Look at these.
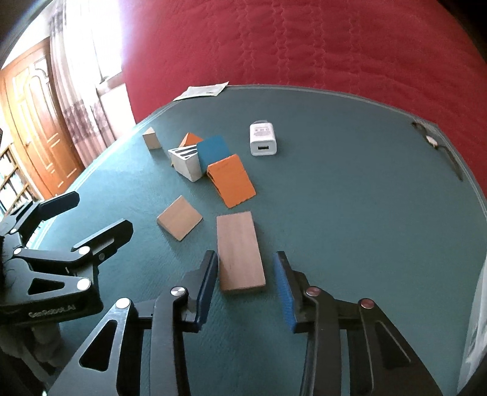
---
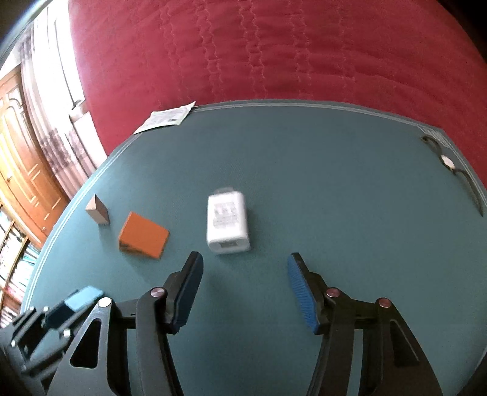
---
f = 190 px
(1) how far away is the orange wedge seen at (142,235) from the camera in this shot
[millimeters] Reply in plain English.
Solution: Roughly 140 mm.
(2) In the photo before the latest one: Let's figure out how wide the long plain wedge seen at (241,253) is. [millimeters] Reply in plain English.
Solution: 27 mm, roughly.
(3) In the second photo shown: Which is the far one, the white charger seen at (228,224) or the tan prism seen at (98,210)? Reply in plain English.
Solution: The tan prism is the farther one.
